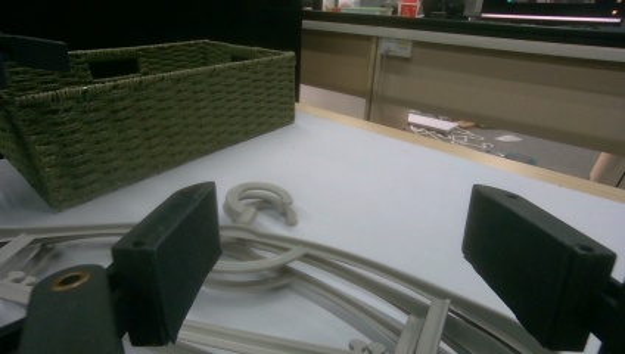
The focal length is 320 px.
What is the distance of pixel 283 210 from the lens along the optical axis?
0.342 metres

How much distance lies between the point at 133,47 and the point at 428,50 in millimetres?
1453

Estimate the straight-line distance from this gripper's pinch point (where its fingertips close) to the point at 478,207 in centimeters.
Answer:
4.4

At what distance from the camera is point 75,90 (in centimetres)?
31.2

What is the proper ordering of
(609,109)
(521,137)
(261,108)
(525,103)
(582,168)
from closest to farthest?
(261,108) < (609,109) < (525,103) < (582,168) < (521,137)

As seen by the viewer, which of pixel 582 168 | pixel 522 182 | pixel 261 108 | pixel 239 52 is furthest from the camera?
pixel 582 168

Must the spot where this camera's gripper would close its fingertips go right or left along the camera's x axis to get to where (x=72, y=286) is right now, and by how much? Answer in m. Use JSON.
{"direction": "left", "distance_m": 0.054}

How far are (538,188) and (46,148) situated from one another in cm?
55.2

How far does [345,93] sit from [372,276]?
189.9 cm

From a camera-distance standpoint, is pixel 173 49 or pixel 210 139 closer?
pixel 210 139

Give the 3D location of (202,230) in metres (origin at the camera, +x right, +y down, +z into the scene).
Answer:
(-0.030, 0.015, 0.088)

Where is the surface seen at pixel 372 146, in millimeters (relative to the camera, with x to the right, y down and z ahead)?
(94, -47, 500)

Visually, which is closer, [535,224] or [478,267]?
[535,224]

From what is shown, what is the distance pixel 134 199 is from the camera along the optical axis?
1.175 ft

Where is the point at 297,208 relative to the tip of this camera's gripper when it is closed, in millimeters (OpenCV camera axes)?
(-25, 28, 241)

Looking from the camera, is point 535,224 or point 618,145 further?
point 618,145

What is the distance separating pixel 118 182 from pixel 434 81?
64.96 inches

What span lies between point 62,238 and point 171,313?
0.284m

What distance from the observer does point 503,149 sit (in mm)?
2112

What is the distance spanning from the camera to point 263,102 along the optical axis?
51.2cm

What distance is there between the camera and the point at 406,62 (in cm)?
172.1

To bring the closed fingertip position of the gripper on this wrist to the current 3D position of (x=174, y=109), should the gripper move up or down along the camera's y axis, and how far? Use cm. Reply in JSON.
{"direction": "up", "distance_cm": 9.0}

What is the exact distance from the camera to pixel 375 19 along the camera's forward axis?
1633mm

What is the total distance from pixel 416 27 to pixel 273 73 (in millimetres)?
1285

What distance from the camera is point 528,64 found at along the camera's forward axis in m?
1.395

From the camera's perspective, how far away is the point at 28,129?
11.63 inches

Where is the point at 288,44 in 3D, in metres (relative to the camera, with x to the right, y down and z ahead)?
(-0.105, -0.583, 1.415)
